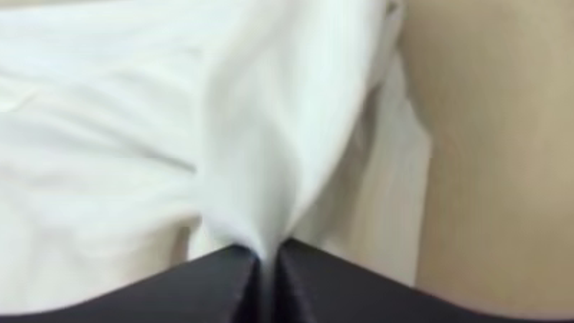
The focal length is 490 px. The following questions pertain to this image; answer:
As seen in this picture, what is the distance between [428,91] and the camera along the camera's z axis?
0.617ft

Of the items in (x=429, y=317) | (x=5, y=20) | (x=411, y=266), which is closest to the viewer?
(x=429, y=317)

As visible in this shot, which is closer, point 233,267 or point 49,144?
point 233,267

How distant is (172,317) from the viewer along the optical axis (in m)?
0.056

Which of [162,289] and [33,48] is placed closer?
[162,289]

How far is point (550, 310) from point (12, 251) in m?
0.214

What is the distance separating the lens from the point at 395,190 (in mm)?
166

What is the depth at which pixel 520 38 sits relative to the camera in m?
0.190

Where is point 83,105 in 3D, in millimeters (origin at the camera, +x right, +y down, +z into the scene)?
(-87, -23, 198)

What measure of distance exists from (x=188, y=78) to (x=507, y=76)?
0.130m

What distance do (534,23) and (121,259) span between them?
197 mm

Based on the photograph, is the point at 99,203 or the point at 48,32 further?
the point at 48,32

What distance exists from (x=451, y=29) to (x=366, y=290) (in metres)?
0.162

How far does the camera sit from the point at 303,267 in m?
0.082

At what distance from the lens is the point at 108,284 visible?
0.172 metres

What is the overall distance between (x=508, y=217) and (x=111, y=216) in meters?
0.147

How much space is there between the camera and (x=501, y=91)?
18.2 centimetres

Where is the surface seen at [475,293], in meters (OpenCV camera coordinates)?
(0.064, 0.046, 0.155)

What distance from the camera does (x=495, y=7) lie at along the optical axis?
7.81 inches

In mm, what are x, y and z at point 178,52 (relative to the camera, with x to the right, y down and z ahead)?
(-46, -46, 202)

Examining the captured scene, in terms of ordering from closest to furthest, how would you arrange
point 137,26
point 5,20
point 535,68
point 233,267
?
point 233,267 → point 535,68 → point 137,26 → point 5,20

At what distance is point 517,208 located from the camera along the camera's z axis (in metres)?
0.163
